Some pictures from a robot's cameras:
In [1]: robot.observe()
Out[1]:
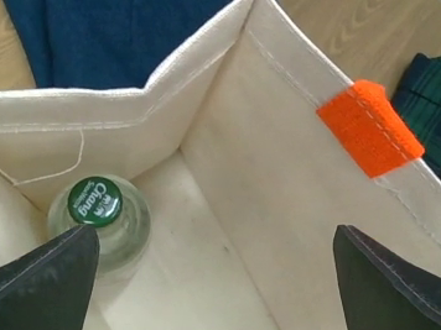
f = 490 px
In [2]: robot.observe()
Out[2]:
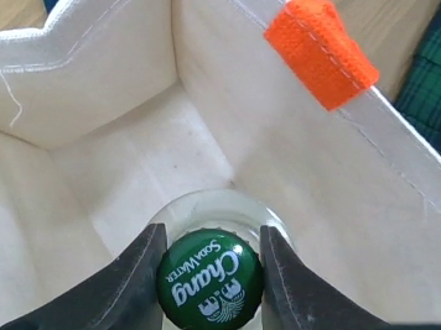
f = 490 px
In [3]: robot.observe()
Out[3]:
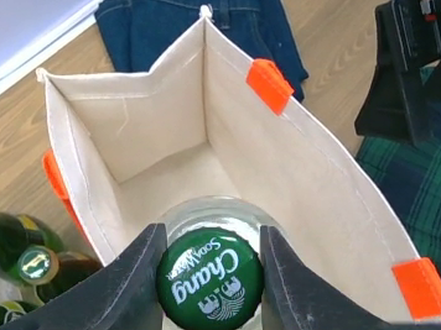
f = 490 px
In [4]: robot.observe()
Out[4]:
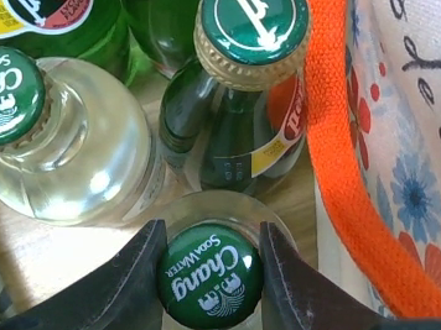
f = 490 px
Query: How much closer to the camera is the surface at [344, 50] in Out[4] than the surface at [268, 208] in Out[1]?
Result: 0.132 m
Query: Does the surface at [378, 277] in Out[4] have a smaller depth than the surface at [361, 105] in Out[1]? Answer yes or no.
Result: yes
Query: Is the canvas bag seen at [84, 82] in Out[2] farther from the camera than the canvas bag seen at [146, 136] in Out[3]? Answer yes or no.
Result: no
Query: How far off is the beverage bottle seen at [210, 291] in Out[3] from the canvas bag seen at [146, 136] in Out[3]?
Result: 0.383 m
